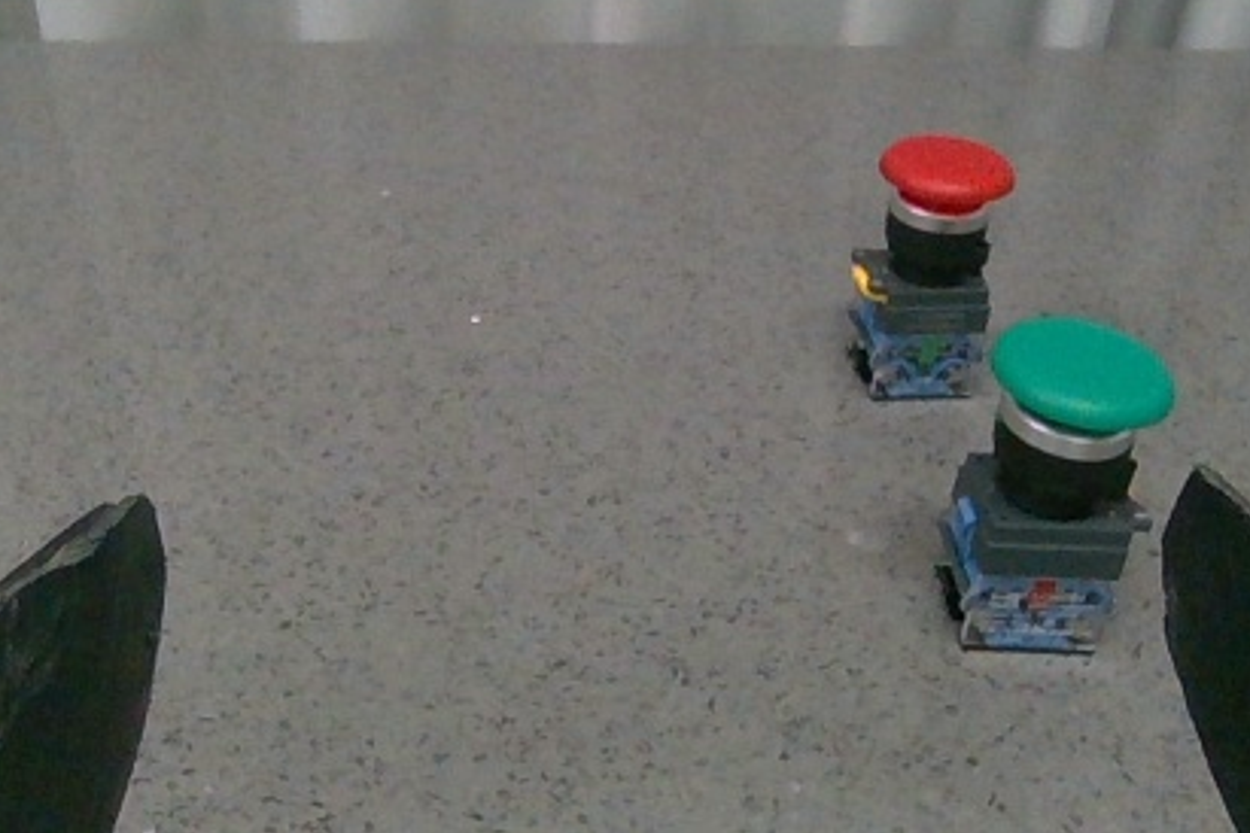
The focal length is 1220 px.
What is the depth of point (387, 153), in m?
0.534
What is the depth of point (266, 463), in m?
0.346
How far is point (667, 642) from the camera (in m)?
0.289
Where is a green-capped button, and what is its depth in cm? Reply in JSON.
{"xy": [1084, 375], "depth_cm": 26.2}
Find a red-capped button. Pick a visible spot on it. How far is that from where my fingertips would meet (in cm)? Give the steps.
Where the fingertips would meet: at (637, 526), depth ≈ 10.2 cm
Red-capped button: at (941, 174), depth ≈ 34.4 cm
Forward = object depth − fingertip depth = 34.4 − 10.2 = 24.2 cm
Right of the fingertips ≈ 10.7 cm
Down from the fingertips ≈ -4.9 cm
Straight-line distance = √(forward² + right² + down²) = √(24.2² + 10.7² + (-4.9)²) = 26.9 cm
